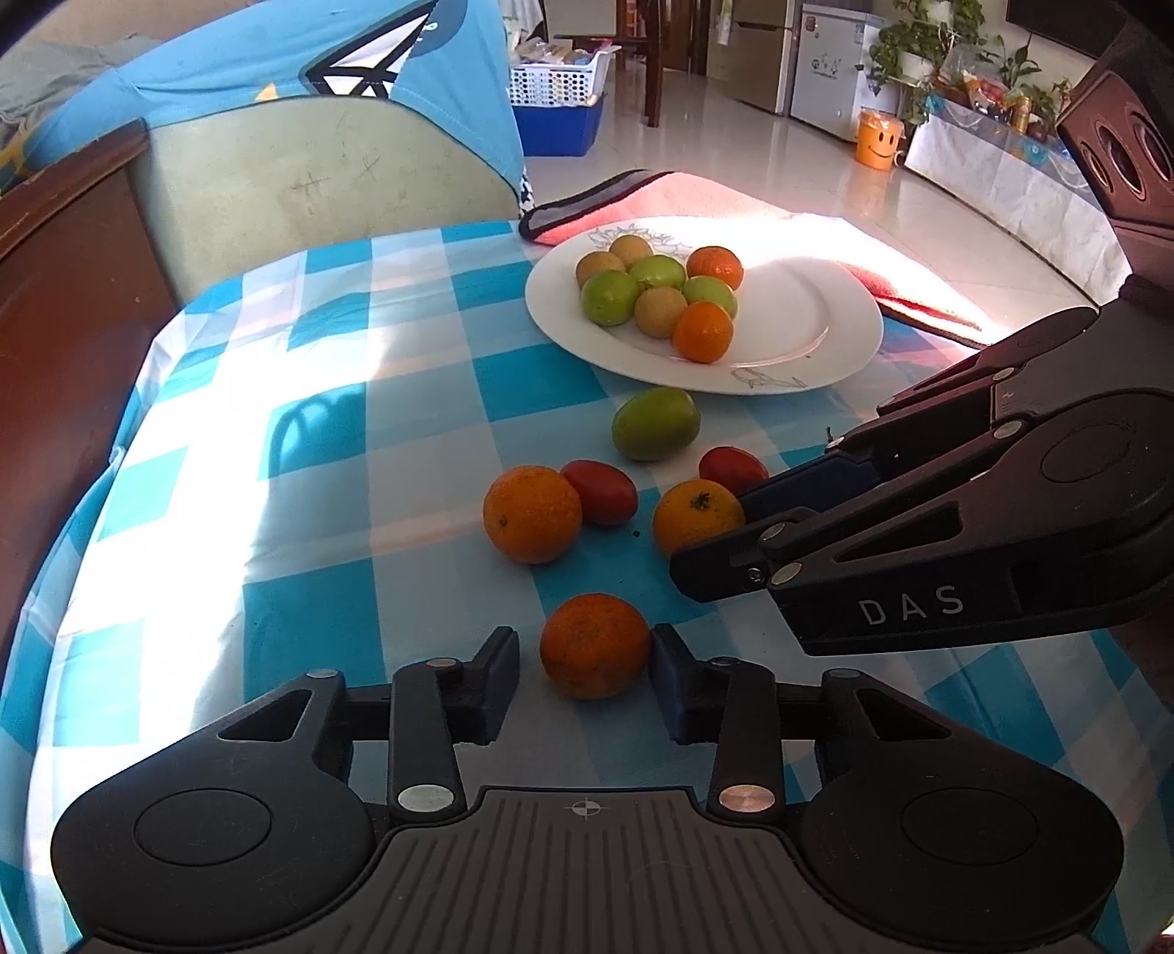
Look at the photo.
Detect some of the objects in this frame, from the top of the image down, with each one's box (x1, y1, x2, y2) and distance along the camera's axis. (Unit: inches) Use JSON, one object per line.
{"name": "white plastic basket", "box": [508, 49, 614, 106], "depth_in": 52.9}
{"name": "blue plastic bin", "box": [513, 96, 605, 157], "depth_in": 58.2}
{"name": "orange smiley bucket", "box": [856, 109, 904, 172], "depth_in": 65.4}
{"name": "pink towel", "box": [519, 170, 1010, 347], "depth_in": 11.9}
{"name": "white plate", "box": [525, 217, 883, 395], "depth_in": 11.0}
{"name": "blue cloth", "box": [0, 222, 1174, 954], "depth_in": 9.0}
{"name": "green jujube fruit", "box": [628, 255, 687, 290], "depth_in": 10.9}
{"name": "green jujube fruit", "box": [580, 271, 643, 327], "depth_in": 10.3}
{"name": "green jujube fruit", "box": [681, 276, 738, 319], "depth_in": 10.4}
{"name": "green jujube fruit", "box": [612, 387, 701, 462], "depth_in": 8.2}

